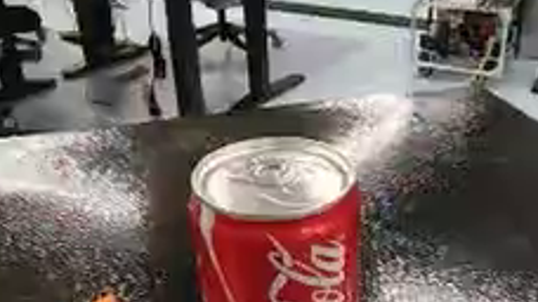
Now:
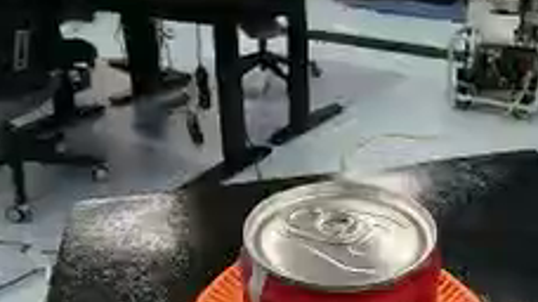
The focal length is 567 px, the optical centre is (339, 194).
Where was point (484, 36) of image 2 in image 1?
[446, 1]
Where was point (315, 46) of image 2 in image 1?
[275, 15]
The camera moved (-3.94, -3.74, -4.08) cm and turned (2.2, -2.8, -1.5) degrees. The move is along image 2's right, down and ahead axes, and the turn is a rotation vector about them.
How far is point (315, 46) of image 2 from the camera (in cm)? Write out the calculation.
Same point in image 1: (275, 15)
Lens distortion: small
Without the rotation = (275, 15) rotated by (-2.2, 2.8, 1.5) degrees = (308, 38)
Disparity in y = 38 - 46 = -8 px, too small to triangulate
Depth ≈ 430.9 cm
